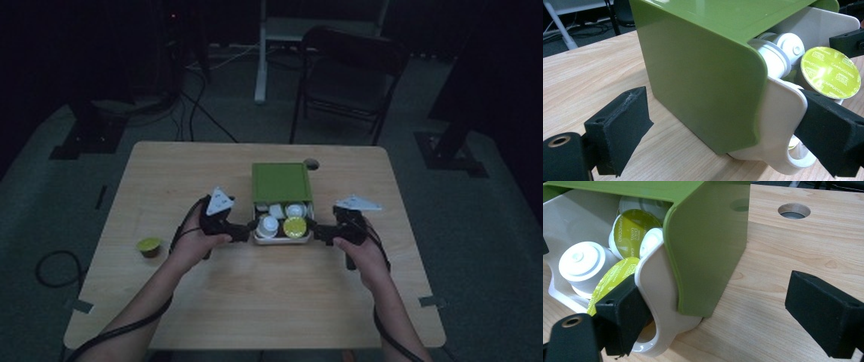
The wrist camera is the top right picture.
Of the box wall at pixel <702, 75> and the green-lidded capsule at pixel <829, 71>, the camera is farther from the green-lidded capsule.
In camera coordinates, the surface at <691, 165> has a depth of 0.16 meters.
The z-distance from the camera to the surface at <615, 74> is 0.26 meters.
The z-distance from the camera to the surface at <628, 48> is 0.31 meters.
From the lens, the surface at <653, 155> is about 0.17 meters away.
